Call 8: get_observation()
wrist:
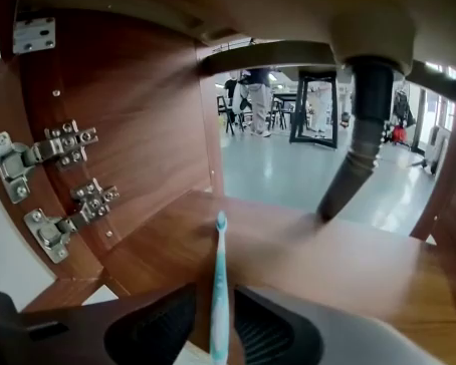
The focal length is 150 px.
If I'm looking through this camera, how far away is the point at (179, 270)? 0.146 m
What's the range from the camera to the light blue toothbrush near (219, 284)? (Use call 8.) 0.124 m
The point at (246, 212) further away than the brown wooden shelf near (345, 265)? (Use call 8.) yes
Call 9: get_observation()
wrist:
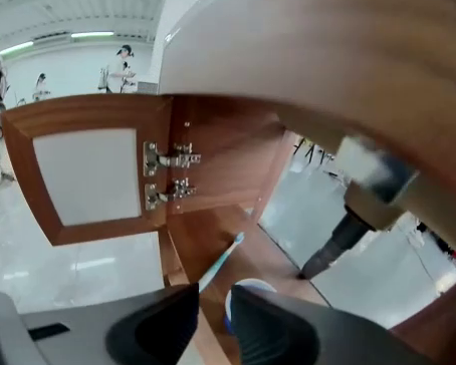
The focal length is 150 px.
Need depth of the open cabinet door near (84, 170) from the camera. 0.190 m
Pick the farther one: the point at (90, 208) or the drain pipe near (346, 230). the point at (90, 208)
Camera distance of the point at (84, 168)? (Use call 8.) 0.133 m
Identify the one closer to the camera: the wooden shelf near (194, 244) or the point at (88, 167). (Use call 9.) the point at (88, 167)
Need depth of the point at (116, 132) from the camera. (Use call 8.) 0.168 m
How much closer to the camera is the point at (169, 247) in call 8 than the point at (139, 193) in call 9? 0.086 m
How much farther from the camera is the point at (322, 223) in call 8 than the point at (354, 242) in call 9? 0.049 m
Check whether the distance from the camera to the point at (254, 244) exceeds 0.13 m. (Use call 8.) yes
